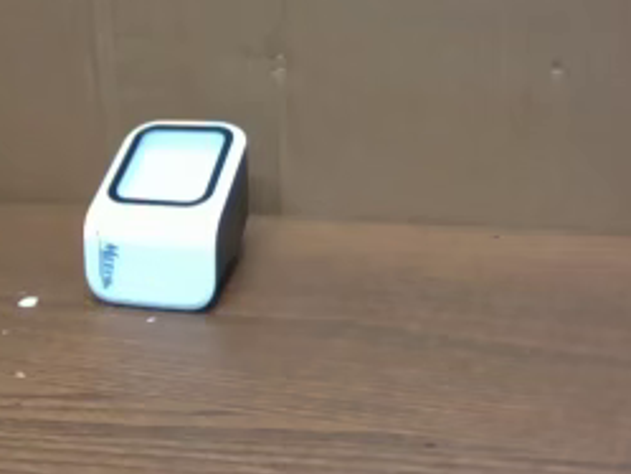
Query: distance from camera to point (269, 254)?
Result: 23.7 in
Query: distance from camera to point (480, 82)?
Result: 24.0 in
Query: distance from camera to point (363, 386)?
Result: 17.9 in
